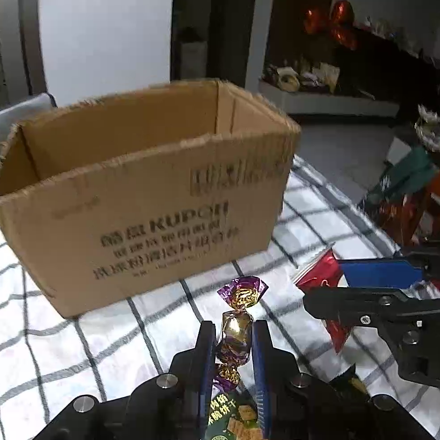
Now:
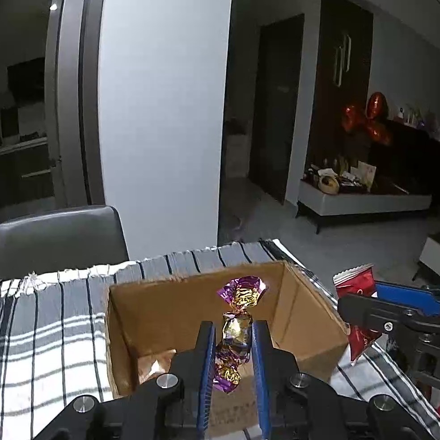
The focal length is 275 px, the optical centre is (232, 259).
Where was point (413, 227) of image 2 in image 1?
[379, 132]
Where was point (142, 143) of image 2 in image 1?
[86, 47]
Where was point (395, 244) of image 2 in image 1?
[361, 145]
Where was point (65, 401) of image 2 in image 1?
out of view
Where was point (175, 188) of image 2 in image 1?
[122, 87]
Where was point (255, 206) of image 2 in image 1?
hidden
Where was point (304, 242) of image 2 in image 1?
hidden
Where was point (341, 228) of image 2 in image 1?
[303, 127]
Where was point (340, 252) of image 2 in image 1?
[302, 149]
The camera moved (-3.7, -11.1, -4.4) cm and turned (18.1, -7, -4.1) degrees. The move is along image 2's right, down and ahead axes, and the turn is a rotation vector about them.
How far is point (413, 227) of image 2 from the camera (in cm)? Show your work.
In image 1: (379, 132)
Lens distortion: too large to triangulate
Estimated depth ≈ 277.2 cm
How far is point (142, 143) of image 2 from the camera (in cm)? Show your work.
In image 1: (86, 47)
Lens distortion: too large to triangulate
Estimated depth ≈ 114.7 cm
